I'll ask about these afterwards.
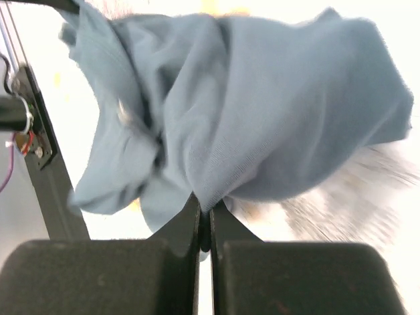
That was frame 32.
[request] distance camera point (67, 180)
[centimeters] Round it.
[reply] 43
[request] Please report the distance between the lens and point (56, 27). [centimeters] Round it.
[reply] 43
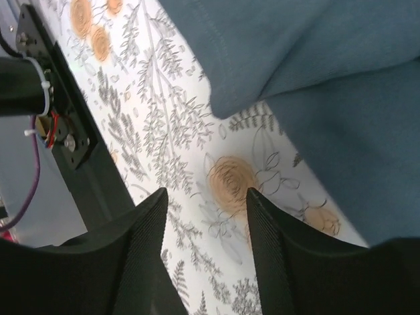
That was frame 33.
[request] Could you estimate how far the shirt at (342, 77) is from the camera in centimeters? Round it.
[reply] 10
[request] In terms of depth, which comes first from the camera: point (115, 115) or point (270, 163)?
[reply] point (270, 163)
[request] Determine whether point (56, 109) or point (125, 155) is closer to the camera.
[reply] point (125, 155)
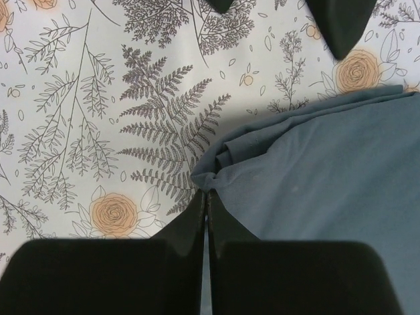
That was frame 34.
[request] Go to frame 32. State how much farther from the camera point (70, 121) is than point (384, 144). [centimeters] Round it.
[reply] 23
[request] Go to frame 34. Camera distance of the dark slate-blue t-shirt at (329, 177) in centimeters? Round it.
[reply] 21
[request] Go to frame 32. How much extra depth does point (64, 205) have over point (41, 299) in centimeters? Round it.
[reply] 41
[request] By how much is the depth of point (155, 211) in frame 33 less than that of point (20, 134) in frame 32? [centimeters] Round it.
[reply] 37
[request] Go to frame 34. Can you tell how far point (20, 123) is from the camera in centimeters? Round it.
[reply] 20
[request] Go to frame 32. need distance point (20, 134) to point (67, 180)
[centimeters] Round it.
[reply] 15
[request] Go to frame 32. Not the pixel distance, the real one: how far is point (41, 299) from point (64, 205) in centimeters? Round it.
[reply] 47
